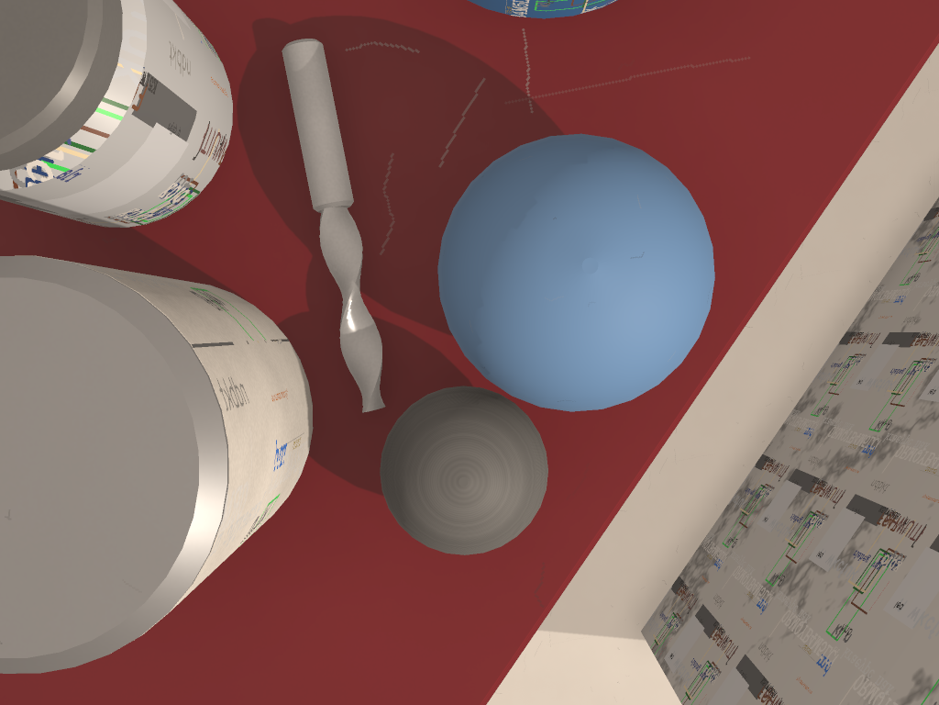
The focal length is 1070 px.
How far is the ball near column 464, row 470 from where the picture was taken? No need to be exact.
25cm
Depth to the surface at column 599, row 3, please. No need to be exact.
28cm
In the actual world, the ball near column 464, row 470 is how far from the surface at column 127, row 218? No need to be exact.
11cm
